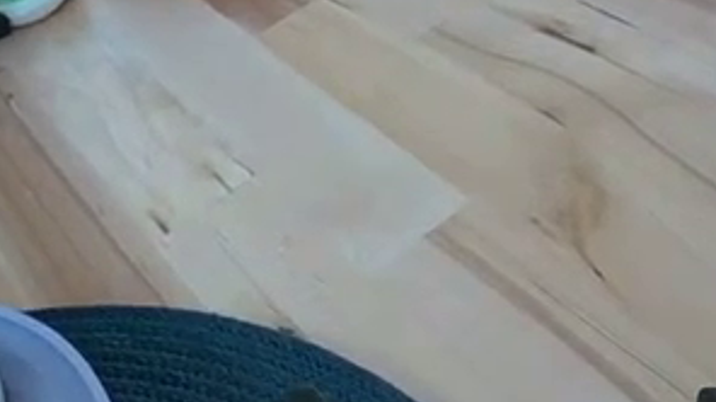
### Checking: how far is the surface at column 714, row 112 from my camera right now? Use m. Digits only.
0.252

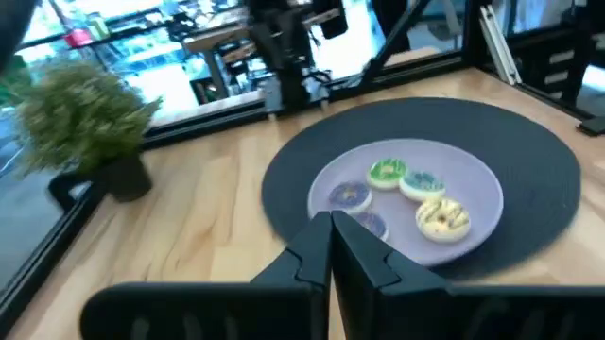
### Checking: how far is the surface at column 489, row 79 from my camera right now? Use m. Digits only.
0.552

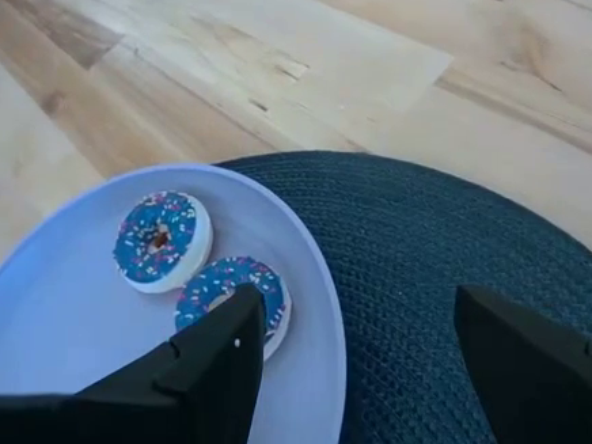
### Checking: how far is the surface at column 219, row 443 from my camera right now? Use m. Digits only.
0.073

